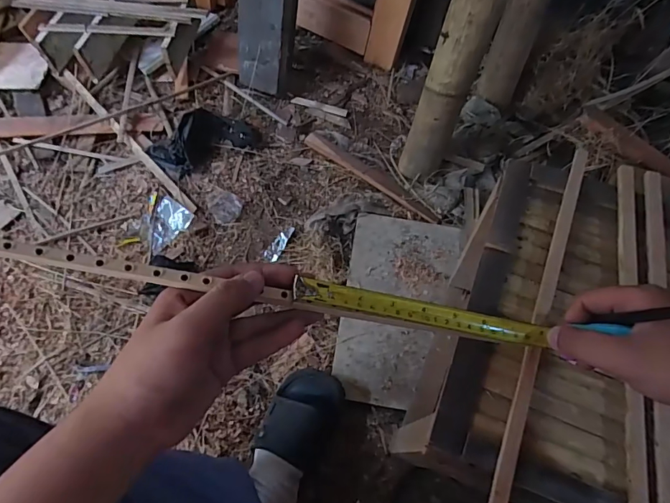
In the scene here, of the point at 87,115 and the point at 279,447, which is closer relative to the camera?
the point at 279,447

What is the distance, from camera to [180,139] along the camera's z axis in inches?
35.64

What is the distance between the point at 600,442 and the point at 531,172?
0.286 meters

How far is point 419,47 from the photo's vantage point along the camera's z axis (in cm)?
116.9

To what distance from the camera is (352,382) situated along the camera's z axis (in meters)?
0.753

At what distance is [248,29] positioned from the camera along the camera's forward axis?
0.969m

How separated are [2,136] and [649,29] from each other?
1.393 m

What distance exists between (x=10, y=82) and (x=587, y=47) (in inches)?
50.35

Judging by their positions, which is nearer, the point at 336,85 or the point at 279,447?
the point at 279,447

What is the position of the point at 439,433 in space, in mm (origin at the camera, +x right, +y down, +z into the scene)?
(95, 165, 400)

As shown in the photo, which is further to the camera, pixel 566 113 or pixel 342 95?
pixel 342 95

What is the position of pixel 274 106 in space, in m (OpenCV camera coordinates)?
(-0.142, -0.341, 1.046)

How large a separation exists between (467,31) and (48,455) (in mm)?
779

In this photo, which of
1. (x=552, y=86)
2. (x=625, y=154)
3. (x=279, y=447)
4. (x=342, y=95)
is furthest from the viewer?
(x=342, y=95)

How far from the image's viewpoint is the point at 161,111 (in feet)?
3.337

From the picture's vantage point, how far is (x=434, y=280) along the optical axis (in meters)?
0.839

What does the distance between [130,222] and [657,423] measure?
0.890m

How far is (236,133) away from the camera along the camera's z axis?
95.0 cm

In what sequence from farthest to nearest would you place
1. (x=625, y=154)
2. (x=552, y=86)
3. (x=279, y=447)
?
(x=552, y=86)
(x=625, y=154)
(x=279, y=447)

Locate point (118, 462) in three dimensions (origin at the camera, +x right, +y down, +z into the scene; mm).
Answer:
(-126, 123, 260)

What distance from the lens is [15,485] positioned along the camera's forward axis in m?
0.240

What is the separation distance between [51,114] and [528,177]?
1044mm

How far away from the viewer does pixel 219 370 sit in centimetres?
32.1
